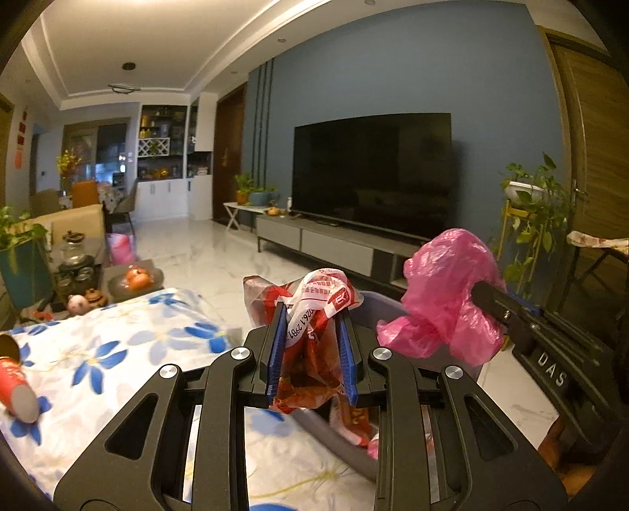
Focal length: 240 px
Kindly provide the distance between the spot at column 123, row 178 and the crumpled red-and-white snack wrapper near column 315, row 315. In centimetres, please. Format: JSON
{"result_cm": 490.9}
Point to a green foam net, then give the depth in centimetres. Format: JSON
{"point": null, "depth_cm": null}
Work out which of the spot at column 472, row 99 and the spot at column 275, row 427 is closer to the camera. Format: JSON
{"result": "spot at column 275, row 427"}
